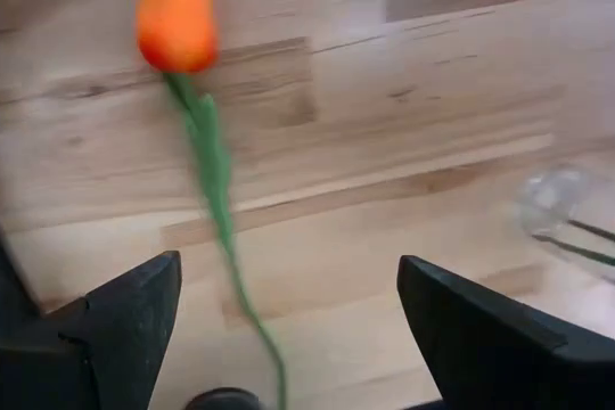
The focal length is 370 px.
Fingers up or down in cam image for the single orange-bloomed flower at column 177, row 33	up
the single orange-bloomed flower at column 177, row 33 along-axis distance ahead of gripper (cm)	6.0
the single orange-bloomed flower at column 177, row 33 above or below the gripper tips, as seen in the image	above
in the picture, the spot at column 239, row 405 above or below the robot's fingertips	below
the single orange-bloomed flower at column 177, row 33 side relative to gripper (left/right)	left
